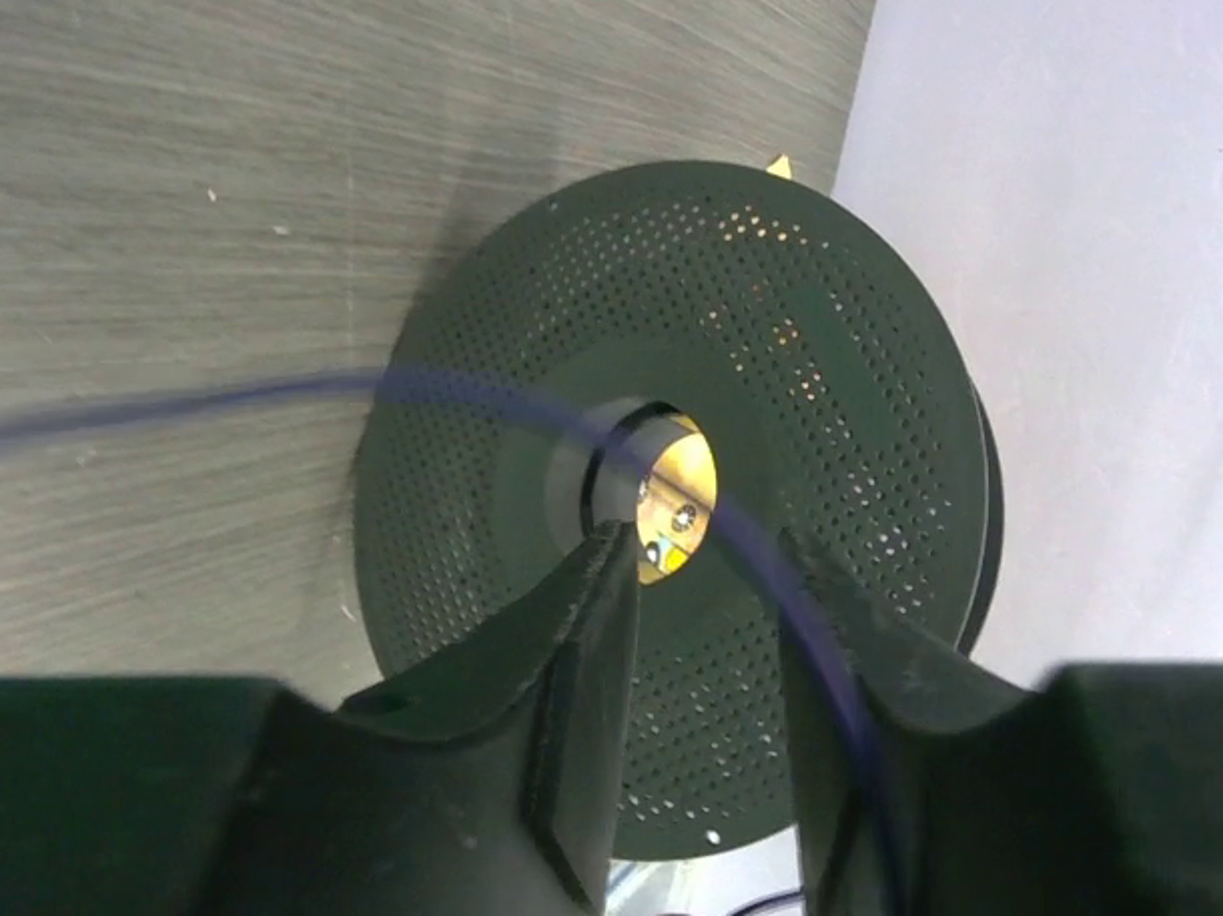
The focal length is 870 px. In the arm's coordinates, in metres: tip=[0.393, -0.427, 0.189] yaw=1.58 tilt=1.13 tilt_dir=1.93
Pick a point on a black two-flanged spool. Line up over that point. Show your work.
Black two-flanged spool: pixel (684, 293)
Spot straight below the gripper: (116, 357)
Offset right in the image: about 0.103 m
Offset up in the image: about -0.003 m
Image right, in the arm's axes = (cos(yaw), sin(yaw)) = (cos(1.58), sin(1.58)) = (-0.009, 1.000)
Image up, in the arm's axes = (-sin(yaw), cos(yaw)) = (-1.000, -0.009)
Move = offset right * image right + offset up * image up = 0.103 * (-0.009, 1.000) + (-0.003) * (-1.000, -0.009) = (0.002, 0.103) m
Goal = tip + move = (0.393, -0.427) + (0.002, 0.103) = (0.395, -0.324) m
Distance to move = sqrt(0.002^2 + 0.103^2) = 0.103 m
Already lined up (within 0.02 m)? 0.103 >= 0.02, so no
